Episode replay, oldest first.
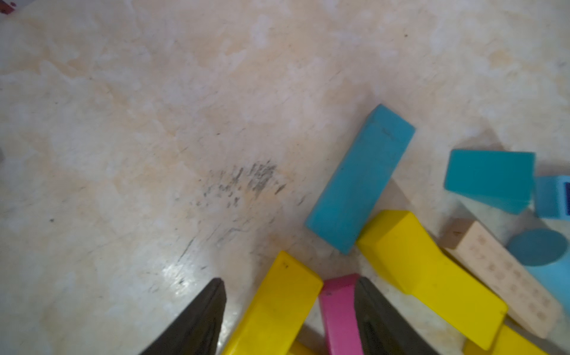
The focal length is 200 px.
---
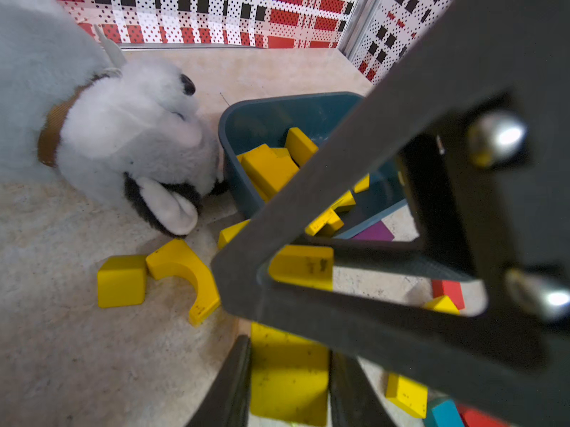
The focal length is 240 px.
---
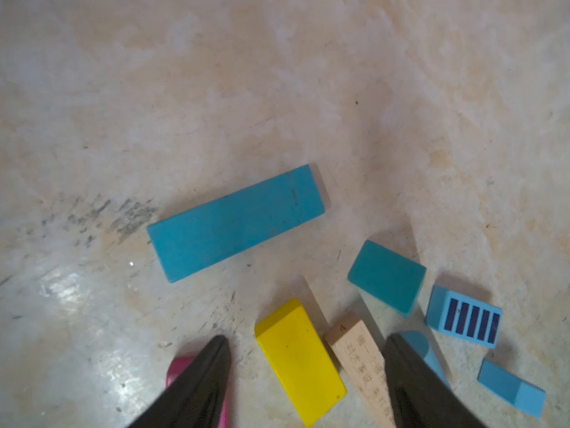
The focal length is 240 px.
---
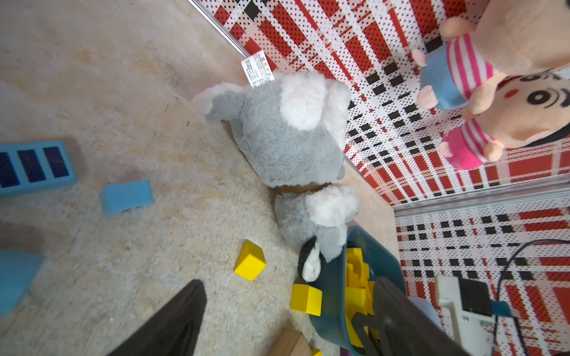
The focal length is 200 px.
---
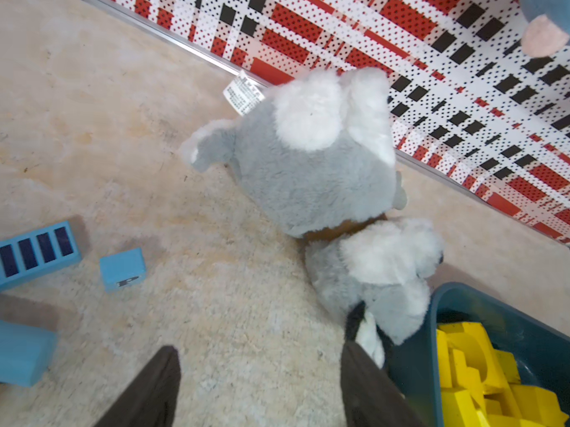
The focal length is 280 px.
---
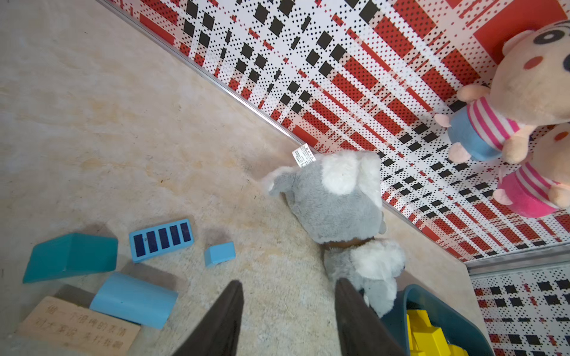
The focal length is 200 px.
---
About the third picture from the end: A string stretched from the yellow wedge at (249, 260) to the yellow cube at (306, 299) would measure 0.096 metres.
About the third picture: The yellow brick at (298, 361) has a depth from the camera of 0.134 metres.
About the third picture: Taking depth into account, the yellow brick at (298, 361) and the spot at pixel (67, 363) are 0.113 metres apart.
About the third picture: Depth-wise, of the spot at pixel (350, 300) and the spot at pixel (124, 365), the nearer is the spot at pixel (124, 365).
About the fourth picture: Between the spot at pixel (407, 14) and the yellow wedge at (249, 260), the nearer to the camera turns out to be the yellow wedge at (249, 260).
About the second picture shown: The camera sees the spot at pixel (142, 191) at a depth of 0.160 metres.
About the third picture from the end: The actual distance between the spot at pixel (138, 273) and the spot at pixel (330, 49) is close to 0.411 metres.
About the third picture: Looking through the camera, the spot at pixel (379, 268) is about 0.151 metres away.
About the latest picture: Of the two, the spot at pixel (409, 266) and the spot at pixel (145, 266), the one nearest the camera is the spot at pixel (145, 266).
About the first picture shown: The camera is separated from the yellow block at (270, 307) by 0.111 metres.
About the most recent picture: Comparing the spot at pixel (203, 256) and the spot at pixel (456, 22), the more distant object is the spot at pixel (456, 22).
